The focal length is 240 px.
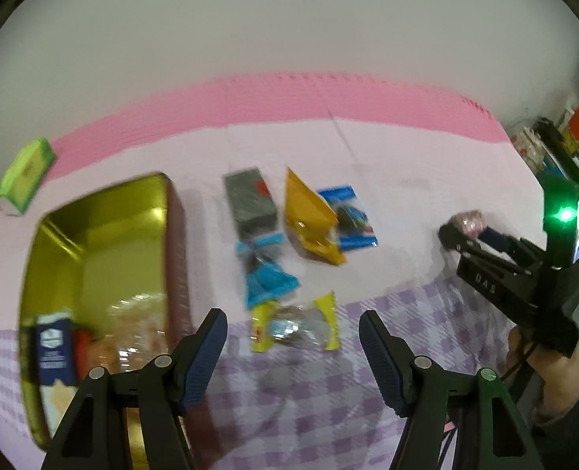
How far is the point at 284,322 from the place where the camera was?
16.7 cm

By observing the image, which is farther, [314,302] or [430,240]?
[430,240]

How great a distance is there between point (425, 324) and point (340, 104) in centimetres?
31.1

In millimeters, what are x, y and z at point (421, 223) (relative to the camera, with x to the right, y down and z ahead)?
(132, -13, 220)

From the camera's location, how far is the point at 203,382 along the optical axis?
0.073 m

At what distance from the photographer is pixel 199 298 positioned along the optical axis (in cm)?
17.3

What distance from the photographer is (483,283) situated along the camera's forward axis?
0.123m

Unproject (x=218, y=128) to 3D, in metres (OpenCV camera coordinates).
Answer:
(-0.090, -0.135, 0.277)

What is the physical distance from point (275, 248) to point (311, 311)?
2.30 inches

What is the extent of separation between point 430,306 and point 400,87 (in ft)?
1.375

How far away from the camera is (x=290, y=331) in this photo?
16.4cm

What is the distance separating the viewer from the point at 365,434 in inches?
4.94

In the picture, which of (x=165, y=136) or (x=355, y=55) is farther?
(x=355, y=55)

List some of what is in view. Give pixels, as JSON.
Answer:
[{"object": "clear yellow-ended candy wrapper", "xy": [295, 329]}]

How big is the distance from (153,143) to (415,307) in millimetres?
345

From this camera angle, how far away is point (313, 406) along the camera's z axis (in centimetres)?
13.7

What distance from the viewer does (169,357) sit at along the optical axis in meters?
0.070

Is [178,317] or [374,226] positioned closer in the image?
[178,317]
